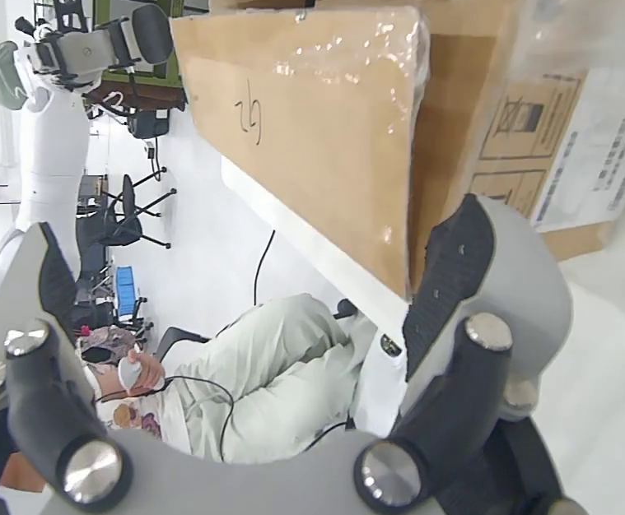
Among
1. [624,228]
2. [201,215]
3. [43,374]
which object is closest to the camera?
[43,374]

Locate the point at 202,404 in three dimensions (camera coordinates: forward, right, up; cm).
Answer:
(102.2, -28.5, -37.7)

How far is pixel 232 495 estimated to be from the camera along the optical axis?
59 millimetres

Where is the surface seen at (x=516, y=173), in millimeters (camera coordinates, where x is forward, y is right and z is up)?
(172, 86, 35)

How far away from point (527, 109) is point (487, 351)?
0.389 ft

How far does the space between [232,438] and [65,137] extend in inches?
30.24

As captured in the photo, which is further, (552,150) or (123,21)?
(123,21)

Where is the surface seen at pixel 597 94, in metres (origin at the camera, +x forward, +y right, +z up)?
(0.177, 0.128, 0.072)

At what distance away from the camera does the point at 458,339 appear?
0.078m

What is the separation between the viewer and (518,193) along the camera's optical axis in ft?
0.593

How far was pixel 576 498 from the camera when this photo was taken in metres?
0.301

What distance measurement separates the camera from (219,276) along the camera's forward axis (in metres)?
2.534

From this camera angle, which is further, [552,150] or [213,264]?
[213,264]

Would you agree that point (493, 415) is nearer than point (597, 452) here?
Yes

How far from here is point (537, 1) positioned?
0.407ft

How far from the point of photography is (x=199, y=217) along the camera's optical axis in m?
2.775

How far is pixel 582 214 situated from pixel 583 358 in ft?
0.374

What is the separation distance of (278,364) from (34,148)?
2.355 ft

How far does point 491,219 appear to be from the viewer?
0.304 feet

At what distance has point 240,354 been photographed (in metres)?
1.001

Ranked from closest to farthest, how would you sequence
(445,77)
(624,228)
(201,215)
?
(445,77) < (624,228) < (201,215)

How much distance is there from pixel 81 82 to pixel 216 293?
2.275 m

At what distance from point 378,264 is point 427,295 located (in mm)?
80
